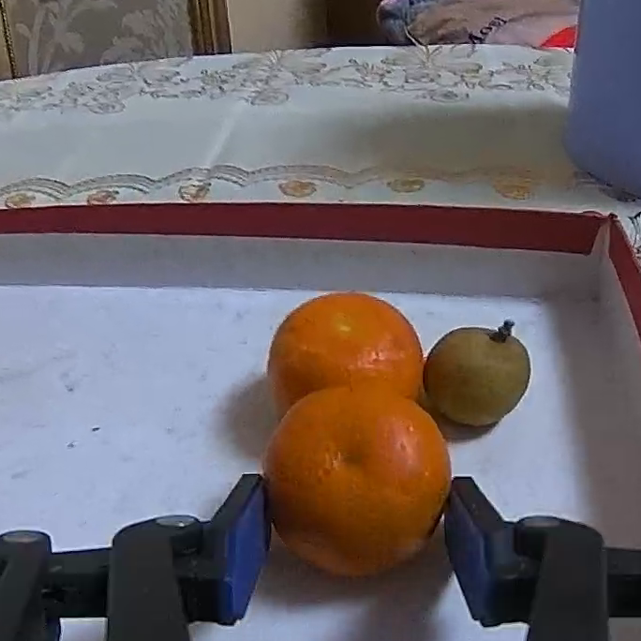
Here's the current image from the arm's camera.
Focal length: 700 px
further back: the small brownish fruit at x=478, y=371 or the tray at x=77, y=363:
tray
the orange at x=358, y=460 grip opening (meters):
0.036
